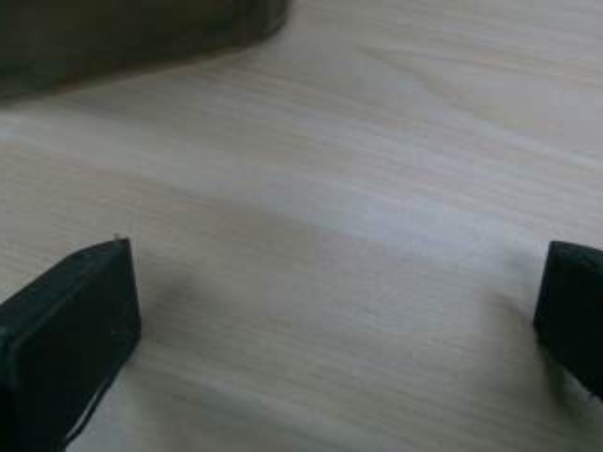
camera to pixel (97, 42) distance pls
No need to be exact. approximately 126 mm
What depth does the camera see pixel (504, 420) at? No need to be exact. approximately 88 mm
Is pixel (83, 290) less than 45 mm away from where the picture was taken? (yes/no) no
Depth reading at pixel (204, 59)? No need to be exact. approximately 138 mm
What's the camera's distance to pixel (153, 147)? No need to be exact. approximately 121 mm
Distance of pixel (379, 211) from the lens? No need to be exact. approximately 111 mm
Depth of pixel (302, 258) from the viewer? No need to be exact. approximately 105 mm
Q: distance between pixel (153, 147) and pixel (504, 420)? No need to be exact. approximately 114 mm
